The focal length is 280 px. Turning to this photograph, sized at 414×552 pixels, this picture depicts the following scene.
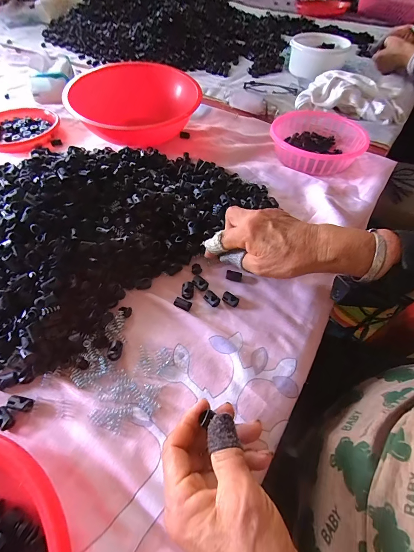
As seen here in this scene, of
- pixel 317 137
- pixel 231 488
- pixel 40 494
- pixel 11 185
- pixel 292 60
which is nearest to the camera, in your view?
pixel 231 488

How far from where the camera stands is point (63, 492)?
0.218 meters

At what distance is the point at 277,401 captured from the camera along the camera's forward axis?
0.879ft

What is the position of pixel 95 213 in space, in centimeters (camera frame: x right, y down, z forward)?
(-14.3, -8.0, 35.6)

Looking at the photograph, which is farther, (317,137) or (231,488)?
(317,137)

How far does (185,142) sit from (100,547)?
1.946ft

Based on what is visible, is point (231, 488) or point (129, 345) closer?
point (231, 488)

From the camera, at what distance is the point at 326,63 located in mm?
806

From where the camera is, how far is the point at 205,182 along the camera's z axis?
405 mm

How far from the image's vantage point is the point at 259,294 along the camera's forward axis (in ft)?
1.123

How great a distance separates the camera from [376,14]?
1.617 meters

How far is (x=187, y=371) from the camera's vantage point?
282 mm

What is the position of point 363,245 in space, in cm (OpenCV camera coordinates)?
(15.4, -3.0, 27.4)

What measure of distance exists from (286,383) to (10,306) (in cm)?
29.2

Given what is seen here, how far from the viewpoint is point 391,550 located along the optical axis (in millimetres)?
176

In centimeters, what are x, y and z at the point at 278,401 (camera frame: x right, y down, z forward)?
(6.9, 12.1, 26.9)

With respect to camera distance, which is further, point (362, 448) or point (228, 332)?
point (228, 332)

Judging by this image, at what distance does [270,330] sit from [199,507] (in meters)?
0.178

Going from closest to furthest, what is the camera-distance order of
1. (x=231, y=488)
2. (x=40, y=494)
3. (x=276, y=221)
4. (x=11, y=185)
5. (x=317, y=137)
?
(x=231, y=488), (x=40, y=494), (x=276, y=221), (x=11, y=185), (x=317, y=137)

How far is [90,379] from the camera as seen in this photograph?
0.271 meters

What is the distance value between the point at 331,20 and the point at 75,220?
73.30 inches

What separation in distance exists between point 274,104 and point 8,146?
572mm

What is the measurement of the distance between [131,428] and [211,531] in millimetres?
114
